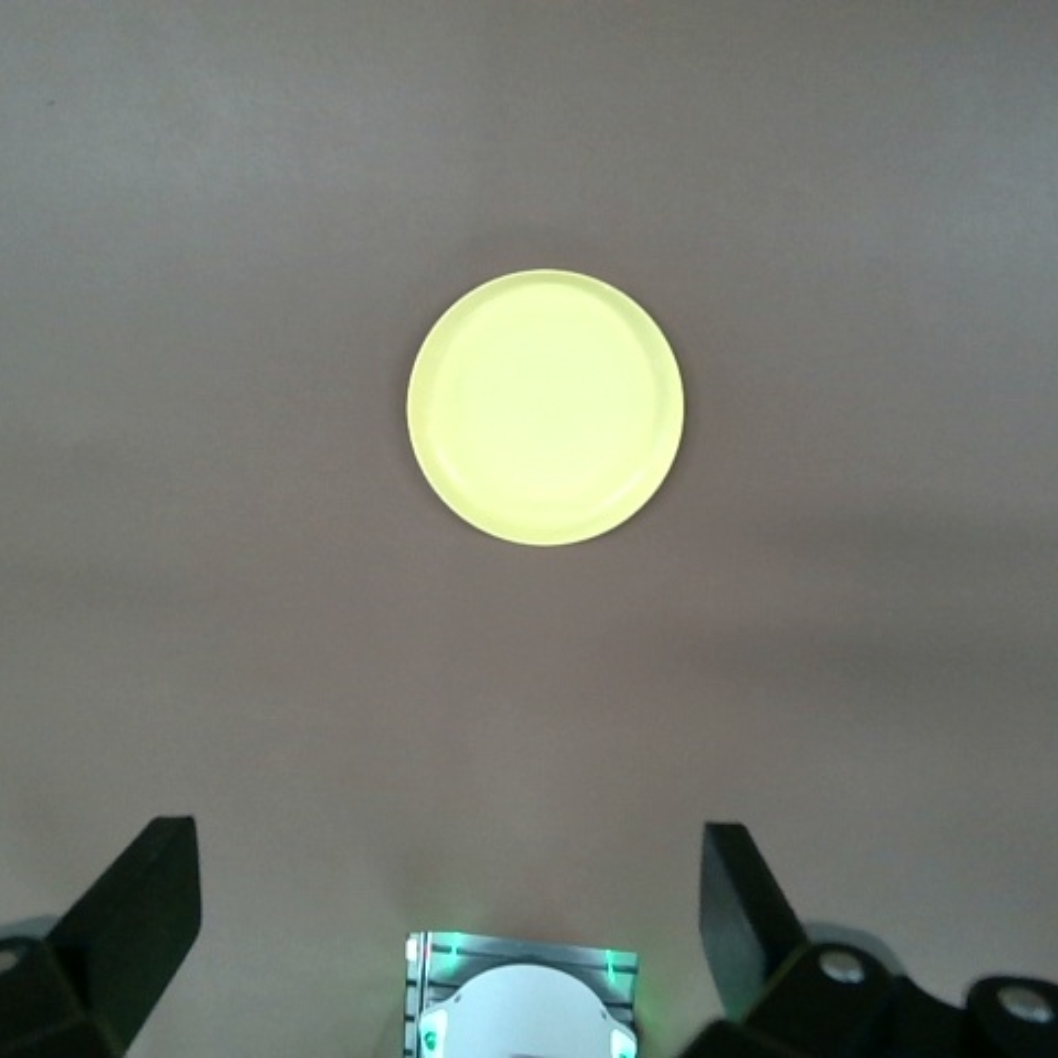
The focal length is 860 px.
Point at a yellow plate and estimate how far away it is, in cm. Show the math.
Pixel: (543, 386)
Endpoints: (408, 407), (682, 407)
Size in pixels = 682 - 408 = 274 px
True size ≈ 18.4 cm
Depth = focal length * true size / size in pixels = 860 * 18.4 / 274 = 57.8 cm
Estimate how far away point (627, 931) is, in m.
0.688
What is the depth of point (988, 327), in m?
0.554
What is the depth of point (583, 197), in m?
0.549
